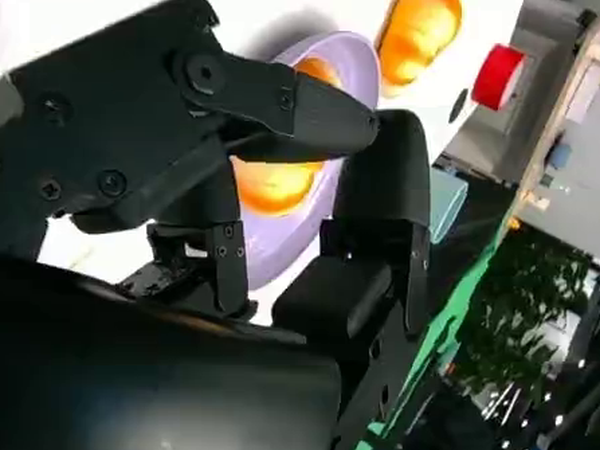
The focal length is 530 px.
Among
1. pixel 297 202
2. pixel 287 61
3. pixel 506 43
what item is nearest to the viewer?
pixel 287 61

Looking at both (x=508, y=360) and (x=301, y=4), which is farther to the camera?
(x=508, y=360)

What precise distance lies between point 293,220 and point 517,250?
373.8 centimetres

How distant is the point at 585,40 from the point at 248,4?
1923 mm

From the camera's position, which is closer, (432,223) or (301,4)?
(301,4)

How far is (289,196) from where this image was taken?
355mm

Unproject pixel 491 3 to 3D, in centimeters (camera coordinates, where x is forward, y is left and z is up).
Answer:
(65.8, -24.5, 28.4)

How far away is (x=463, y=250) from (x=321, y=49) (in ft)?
2.993

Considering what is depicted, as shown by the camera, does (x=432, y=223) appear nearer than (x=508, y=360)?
Yes

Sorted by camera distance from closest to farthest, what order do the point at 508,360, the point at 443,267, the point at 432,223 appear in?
the point at 432,223
the point at 443,267
the point at 508,360

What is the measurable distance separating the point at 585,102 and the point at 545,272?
2.111 m

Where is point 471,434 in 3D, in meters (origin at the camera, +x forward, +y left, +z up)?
(3.197, -1.086, -1.331)

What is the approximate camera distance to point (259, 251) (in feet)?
1.340

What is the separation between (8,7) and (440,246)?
3.476 feet

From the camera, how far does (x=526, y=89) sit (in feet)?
7.302

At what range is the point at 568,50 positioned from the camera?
2.112 meters

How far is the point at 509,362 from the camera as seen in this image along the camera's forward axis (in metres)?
4.162

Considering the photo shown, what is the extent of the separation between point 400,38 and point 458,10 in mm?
59

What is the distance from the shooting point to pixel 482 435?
10.489ft

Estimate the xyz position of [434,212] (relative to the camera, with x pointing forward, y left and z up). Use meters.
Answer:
(0.556, -0.144, 0.013)

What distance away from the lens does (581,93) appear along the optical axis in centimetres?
199.0

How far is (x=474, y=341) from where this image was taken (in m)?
4.206

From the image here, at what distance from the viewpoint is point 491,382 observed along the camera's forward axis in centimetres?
423.8
